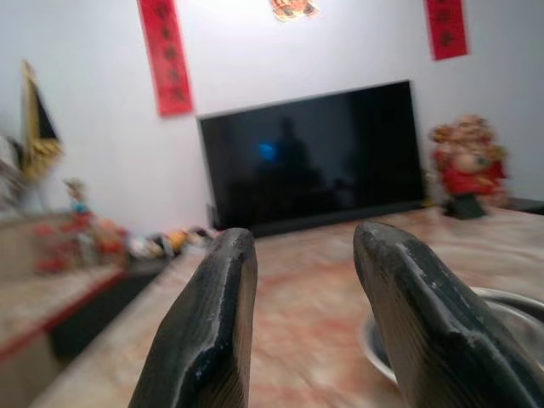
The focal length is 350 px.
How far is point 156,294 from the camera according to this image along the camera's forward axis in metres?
0.702

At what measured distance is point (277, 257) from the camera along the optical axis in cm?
83.7

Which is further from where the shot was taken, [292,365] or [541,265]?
[541,265]

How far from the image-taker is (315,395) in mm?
319

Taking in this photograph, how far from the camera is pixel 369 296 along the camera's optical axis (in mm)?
92

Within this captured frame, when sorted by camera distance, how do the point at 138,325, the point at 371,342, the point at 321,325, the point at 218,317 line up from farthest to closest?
the point at 138,325 > the point at 321,325 > the point at 371,342 > the point at 218,317

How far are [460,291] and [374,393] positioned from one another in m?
0.295

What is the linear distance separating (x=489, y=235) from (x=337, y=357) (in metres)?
0.585

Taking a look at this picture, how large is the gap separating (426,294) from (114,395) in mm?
413

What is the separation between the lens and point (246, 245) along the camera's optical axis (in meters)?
0.089

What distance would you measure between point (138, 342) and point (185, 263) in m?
0.439

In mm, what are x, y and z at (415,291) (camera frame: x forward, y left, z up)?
(64, -27, -17)

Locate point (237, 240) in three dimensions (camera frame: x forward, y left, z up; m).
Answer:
(0.088, 0.009, -0.010)

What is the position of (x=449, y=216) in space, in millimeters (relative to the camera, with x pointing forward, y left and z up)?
(924, -478, -37)

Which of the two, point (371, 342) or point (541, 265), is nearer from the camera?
point (371, 342)

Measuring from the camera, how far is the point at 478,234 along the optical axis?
79.5cm

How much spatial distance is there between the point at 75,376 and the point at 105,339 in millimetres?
89

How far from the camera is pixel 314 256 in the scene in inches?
31.34

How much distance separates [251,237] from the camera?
0.318 feet

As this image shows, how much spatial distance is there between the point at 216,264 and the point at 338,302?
477 millimetres

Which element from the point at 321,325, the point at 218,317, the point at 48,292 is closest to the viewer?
the point at 218,317

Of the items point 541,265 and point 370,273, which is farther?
point 541,265

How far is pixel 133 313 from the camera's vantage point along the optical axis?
2.001ft
